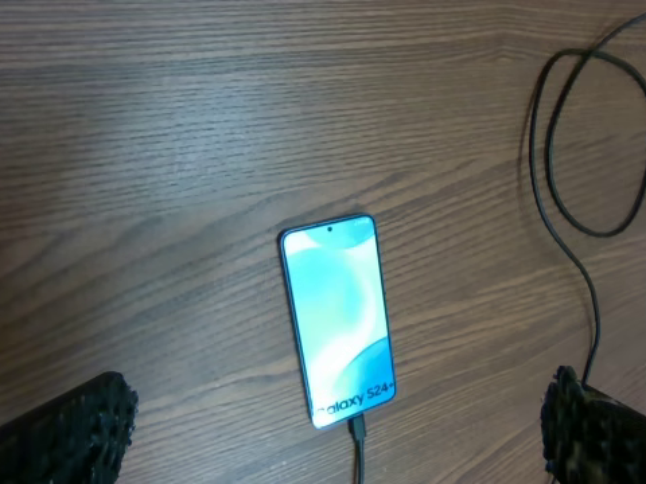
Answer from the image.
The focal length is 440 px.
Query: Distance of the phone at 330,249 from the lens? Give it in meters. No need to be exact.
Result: Somewhere near 0.32 meters.
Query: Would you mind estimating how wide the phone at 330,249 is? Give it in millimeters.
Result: Approximately 74 millimeters.
